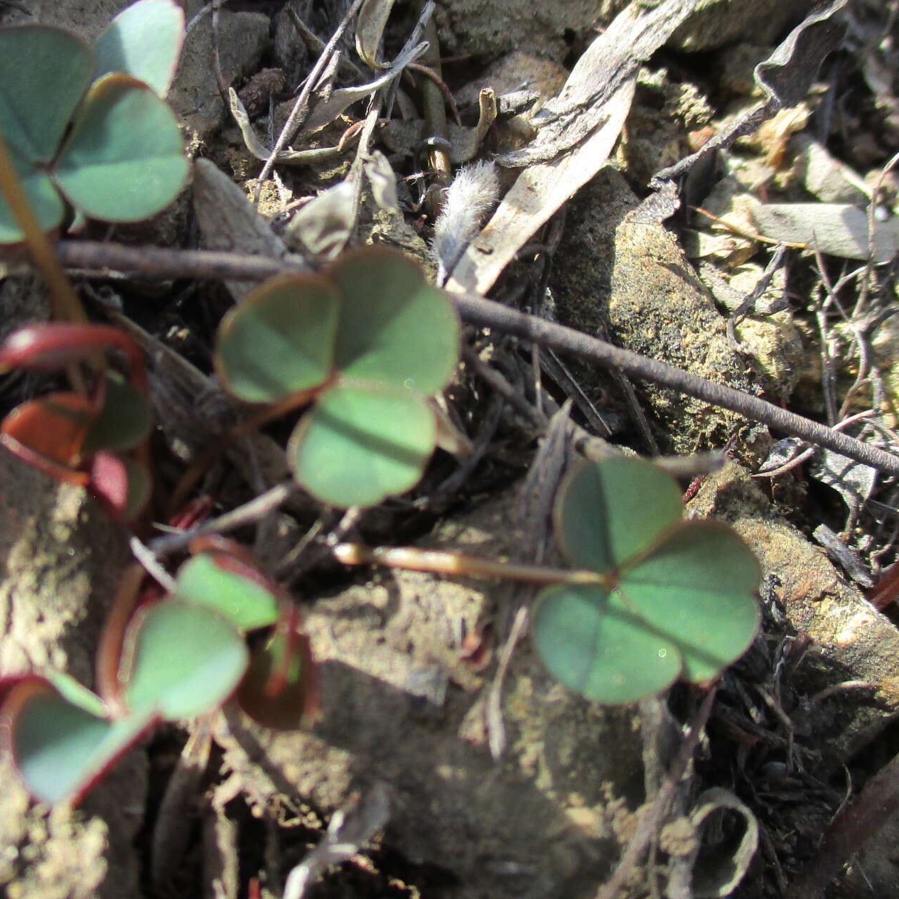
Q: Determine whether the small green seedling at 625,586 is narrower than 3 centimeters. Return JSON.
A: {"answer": true}
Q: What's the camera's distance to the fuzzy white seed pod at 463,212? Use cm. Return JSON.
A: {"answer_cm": 8.1}
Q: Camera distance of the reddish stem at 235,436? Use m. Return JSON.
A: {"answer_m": 0.066}
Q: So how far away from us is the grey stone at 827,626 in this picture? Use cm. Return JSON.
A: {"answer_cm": 7.9}
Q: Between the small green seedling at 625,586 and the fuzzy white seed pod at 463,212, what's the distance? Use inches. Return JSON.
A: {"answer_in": 1.1}
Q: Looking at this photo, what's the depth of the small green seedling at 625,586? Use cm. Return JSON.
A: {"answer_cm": 6.3}
